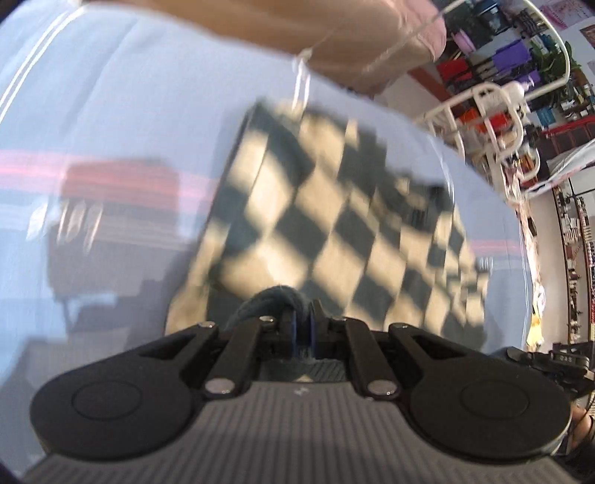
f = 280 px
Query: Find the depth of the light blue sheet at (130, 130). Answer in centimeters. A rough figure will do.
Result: The camera is 16cm from the light blue sheet at (130, 130).
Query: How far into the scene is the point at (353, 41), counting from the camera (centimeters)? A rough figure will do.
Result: 74cm or so.
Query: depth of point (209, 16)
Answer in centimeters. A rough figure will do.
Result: Depth: 61cm.
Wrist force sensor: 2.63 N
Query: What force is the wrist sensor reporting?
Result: 2.63 N
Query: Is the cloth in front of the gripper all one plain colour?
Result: No, it's checkered.
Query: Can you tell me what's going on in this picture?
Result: A black and grey gripper is held over a dark and cream checkered garment lying on a light blue sheet, with a cluttered room off to the side.
